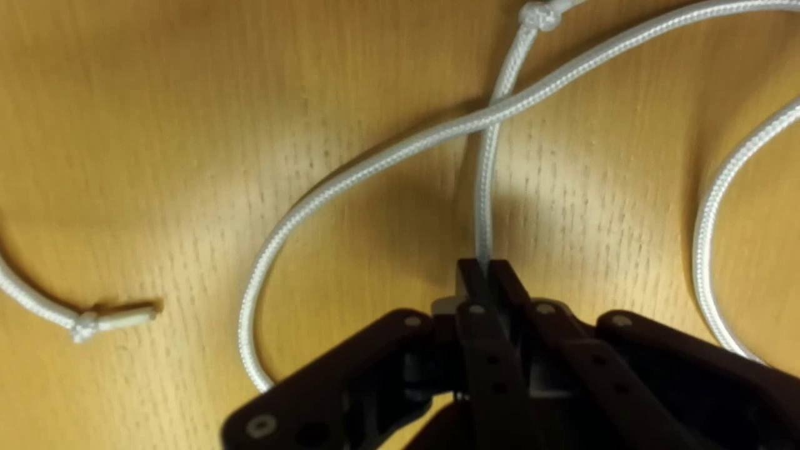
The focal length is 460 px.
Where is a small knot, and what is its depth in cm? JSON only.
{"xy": [84, 329], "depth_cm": 17.6}
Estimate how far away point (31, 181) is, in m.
0.166
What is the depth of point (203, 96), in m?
0.160
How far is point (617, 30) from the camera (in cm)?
16.1
